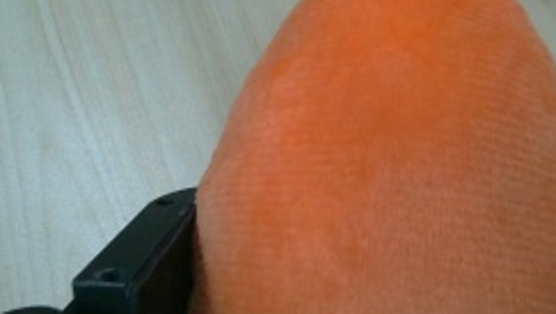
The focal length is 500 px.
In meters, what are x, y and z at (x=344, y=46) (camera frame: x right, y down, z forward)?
(0.010, -0.016, 0.073)

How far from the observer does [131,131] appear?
0.599ft

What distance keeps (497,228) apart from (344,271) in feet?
0.07

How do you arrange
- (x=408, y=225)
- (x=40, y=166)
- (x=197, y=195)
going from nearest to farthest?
1. (x=408, y=225)
2. (x=197, y=195)
3. (x=40, y=166)

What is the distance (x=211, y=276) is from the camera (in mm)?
78

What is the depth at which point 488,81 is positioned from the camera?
6.9 centimetres

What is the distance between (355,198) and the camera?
6.8cm

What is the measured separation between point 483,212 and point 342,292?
22mm

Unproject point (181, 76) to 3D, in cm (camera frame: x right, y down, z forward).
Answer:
(-3.4, -2.9, 18.8)

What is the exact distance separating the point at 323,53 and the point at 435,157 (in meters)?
0.02

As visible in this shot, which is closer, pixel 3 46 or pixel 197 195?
pixel 197 195

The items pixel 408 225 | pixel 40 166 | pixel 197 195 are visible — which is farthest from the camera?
pixel 40 166

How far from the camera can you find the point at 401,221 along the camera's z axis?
66 mm

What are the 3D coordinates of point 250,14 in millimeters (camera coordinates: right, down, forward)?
(-10, -54, 193)

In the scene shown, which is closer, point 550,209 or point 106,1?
point 550,209

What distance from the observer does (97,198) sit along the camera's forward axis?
0.18 meters

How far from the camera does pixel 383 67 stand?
0.07 metres

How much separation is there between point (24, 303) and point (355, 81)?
0.481 feet

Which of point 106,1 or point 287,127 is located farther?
point 106,1

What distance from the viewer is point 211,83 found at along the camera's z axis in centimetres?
18.6

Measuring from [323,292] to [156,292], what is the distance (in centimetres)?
2.3

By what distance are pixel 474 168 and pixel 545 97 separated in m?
0.02

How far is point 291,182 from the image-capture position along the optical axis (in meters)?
0.07
